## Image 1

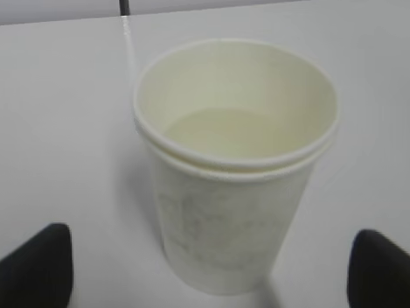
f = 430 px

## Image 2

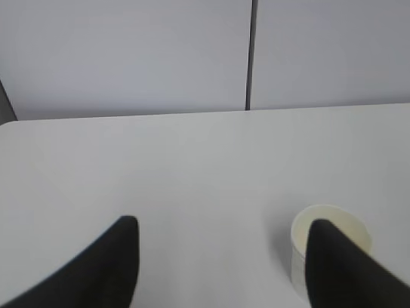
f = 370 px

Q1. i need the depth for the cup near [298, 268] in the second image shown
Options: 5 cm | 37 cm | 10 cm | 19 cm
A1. 37 cm

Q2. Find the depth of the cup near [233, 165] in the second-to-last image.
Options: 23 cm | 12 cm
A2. 12 cm

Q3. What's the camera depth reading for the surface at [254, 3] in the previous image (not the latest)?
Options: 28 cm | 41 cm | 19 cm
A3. 41 cm

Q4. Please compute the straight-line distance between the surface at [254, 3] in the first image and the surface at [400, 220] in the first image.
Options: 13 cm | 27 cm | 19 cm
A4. 27 cm

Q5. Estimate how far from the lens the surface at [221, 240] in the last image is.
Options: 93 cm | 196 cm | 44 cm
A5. 44 cm

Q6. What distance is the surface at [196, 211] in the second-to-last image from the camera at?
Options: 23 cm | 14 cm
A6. 14 cm

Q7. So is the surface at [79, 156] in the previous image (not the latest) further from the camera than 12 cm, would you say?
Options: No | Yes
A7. Yes

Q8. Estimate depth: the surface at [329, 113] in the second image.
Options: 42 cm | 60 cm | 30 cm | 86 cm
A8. 60 cm

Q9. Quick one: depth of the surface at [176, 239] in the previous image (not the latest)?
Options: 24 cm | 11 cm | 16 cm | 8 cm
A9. 16 cm

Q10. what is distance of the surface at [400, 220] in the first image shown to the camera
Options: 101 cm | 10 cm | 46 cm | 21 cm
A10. 21 cm

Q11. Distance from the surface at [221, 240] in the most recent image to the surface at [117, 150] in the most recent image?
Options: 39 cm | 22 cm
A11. 22 cm

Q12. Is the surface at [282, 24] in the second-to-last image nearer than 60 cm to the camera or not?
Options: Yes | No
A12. Yes

